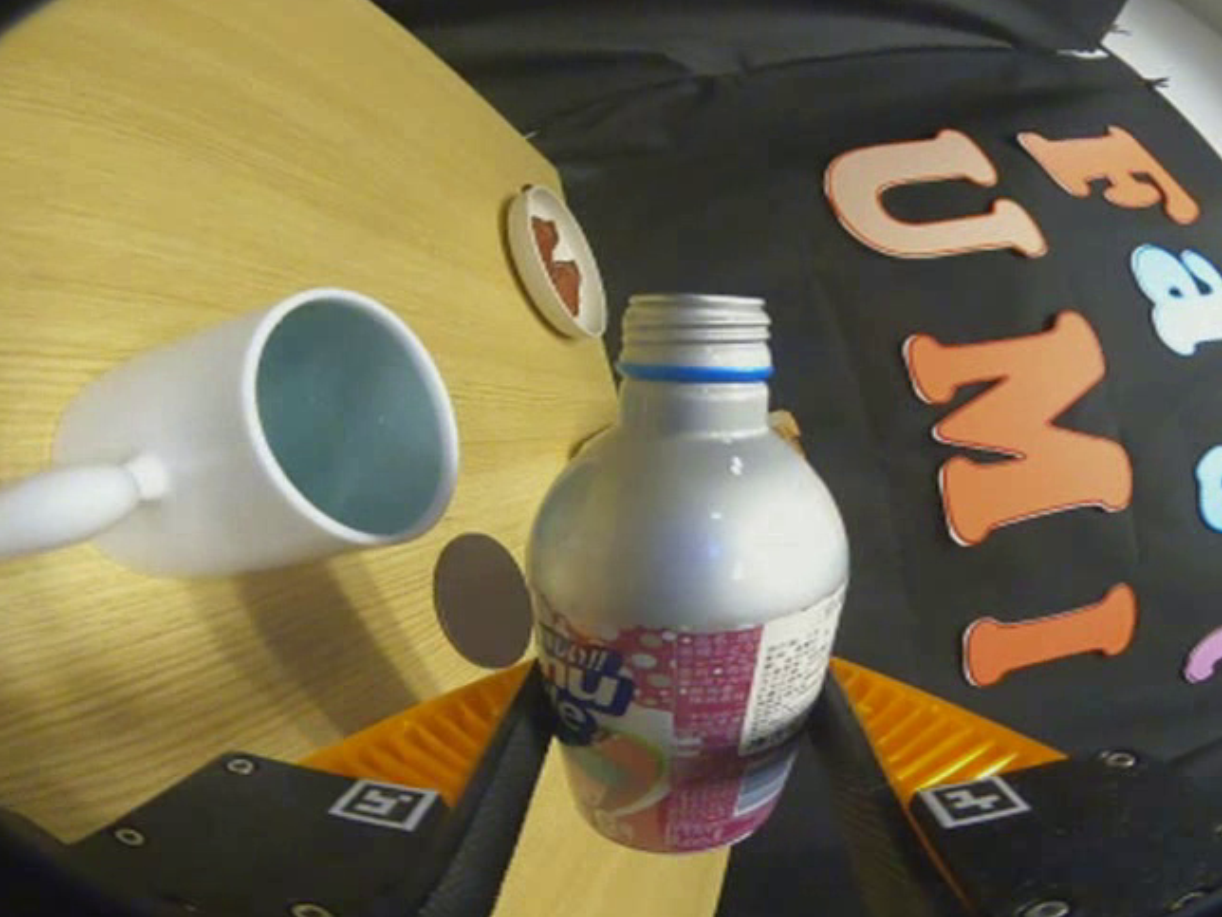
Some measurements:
* **the silver bottle grasp width:** 0.060 m
* **the silver bottle distance from viewpoint:** 0.101 m
